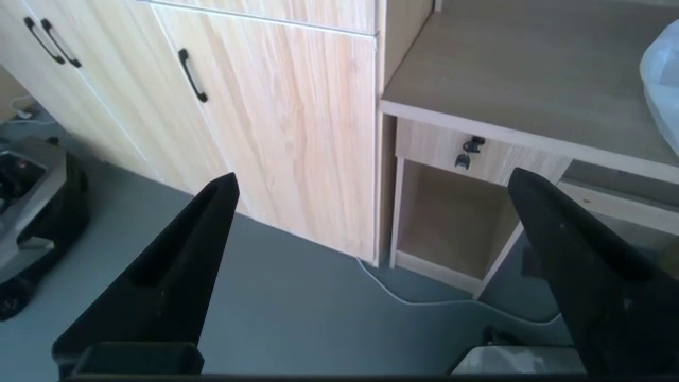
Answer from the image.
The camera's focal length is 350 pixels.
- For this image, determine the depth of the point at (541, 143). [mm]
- 532mm.
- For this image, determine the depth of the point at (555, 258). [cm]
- 10cm.
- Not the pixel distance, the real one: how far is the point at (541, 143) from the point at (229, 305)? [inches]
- 36in.
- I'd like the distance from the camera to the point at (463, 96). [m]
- 0.58m.
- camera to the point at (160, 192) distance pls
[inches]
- 50in.
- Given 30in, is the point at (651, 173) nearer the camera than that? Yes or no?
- Yes.
